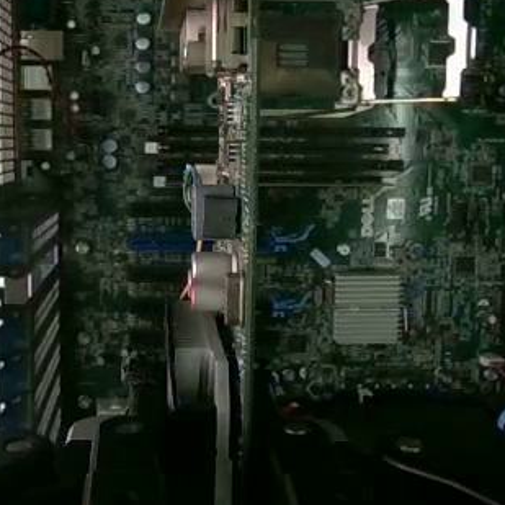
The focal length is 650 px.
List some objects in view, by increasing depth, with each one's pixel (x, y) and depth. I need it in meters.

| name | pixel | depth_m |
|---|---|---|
| blue plastic part | [275, 242] | 0.395 |
| blue plastic part | [281, 306] | 0.396 |
| blue plastic part | [138, 242] | 0.404 |
| silver heat sink | [368, 306] | 0.405 |

